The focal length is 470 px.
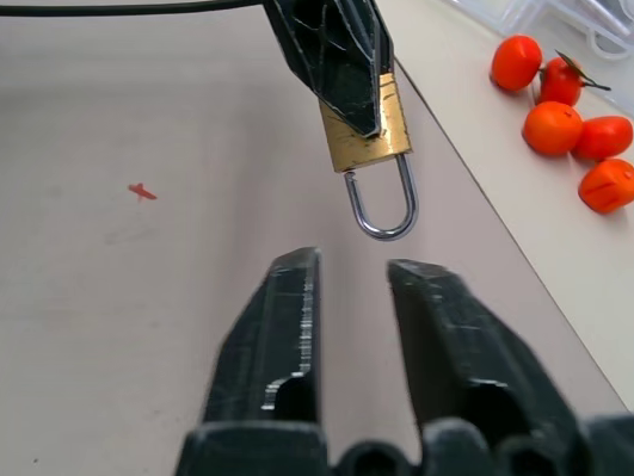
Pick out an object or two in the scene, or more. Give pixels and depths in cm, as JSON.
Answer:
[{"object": "oranges", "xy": [554, 124], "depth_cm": 34.5}, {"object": "brass padlock", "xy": [363, 155], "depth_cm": 13.0}]

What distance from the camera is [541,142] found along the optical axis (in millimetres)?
352

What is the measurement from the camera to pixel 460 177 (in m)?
0.323

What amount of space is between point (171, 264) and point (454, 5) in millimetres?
363

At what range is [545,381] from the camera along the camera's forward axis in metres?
0.068

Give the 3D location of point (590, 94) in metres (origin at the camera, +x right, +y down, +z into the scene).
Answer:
(0.247, -0.129, 0.418)

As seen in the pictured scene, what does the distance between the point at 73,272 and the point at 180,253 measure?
0.049 metres

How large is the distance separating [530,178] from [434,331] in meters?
0.309

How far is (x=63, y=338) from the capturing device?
0.657ft

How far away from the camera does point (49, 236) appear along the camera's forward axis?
0.219 meters

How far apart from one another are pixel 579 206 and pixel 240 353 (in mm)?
346

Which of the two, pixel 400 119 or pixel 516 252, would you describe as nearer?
pixel 400 119

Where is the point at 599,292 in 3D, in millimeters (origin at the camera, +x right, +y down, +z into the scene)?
(187, 36, 307)

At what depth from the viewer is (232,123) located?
28.5 centimetres

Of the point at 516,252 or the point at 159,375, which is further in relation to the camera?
the point at 516,252

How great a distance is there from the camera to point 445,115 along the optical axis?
0.350 m

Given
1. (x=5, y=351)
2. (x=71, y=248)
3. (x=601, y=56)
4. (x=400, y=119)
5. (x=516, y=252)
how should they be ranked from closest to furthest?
1. (x=400, y=119)
2. (x=5, y=351)
3. (x=71, y=248)
4. (x=516, y=252)
5. (x=601, y=56)

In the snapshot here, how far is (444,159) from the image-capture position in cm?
32.7
